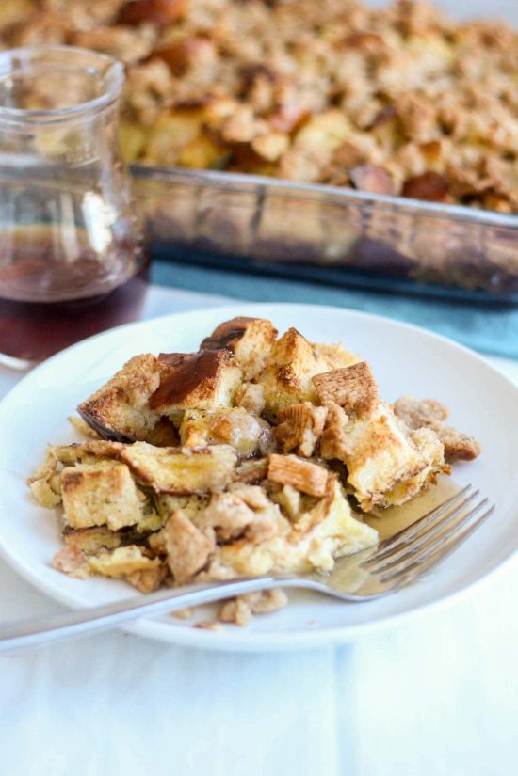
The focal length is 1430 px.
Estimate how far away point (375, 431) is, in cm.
45.2
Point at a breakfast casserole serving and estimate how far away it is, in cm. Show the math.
Position in the image: (236, 465)
Edge pixels: (37, 498), (470, 438)
Apparent span = √((470 - 37)² + (498 - 438)²) = 437 px
Actual span ≈ 13.7 cm
Distance = focal length × actual span / apparent span = 1430 × 13.7 / 437 = 44.8 cm
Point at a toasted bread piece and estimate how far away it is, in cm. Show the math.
Position in the image: (301, 542)
Edge pixels: (209, 572), (364, 523)
Apparent span = √((364 - 209)² + (572 - 523)²) = 163 px
Actual span ≈ 4.8 cm
Distance = focal length × actual span / apparent span = 1430 × 4.8 / 163 = 42.1 cm
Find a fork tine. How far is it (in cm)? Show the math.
Position in the image: (435, 553)
Edge pixels: (385, 582), (494, 509)
Apparent span = √((494 - 385)² + (582 - 509)²) = 131 px
Actual span ≈ 4.0 cm
Distance = focal length × actual span / apparent span = 1430 × 4.0 / 131 = 43.7 cm
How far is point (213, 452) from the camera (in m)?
0.440
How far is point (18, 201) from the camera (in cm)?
57.1
